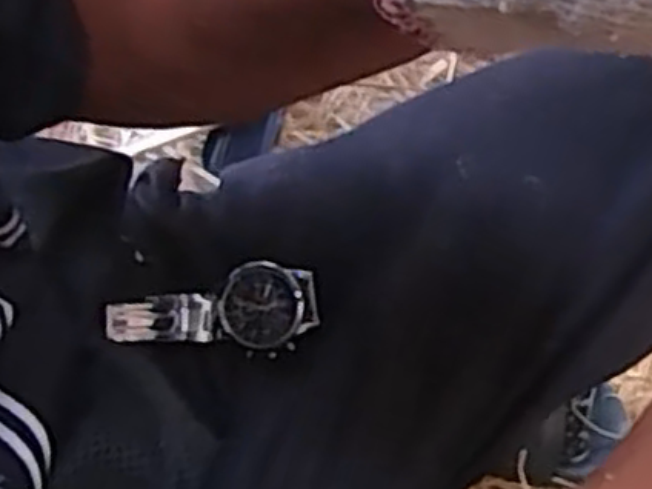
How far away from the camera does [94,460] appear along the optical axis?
379 mm

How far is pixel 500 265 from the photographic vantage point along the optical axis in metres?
0.419

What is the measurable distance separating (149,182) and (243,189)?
0.060m

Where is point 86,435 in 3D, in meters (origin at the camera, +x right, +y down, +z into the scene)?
(-0.088, 0.071, 0.385)

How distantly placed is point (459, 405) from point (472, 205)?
0.085m

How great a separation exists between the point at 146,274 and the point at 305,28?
19.9 cm

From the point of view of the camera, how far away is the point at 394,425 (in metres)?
0.411

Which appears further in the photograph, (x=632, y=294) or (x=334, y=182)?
(x=334, y=182)

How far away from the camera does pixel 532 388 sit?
40.2 centimetres

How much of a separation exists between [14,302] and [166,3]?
6.00 inches

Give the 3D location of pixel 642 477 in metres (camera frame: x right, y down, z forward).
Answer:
(0.069, 0.051, 0.217)

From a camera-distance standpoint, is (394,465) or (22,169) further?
(22,169)

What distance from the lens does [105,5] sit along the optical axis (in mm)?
346

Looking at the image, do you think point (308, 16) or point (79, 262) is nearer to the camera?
point (308, 16)

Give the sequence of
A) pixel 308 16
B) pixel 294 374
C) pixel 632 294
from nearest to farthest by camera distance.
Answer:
1. pixel 308 16
2. pixel 632 294
3. pixel 294 374

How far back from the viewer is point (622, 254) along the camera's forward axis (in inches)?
15.98

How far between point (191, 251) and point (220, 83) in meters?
0.158

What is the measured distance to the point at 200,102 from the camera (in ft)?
1.144

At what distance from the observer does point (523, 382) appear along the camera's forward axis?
404mm

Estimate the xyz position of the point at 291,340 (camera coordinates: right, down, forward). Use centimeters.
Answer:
(-1.5, 4.3, 45.1)

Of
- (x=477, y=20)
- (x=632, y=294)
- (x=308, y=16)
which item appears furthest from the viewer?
(x=632, y=294)

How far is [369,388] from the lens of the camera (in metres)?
0.423

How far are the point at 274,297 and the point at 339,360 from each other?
0.140 ft
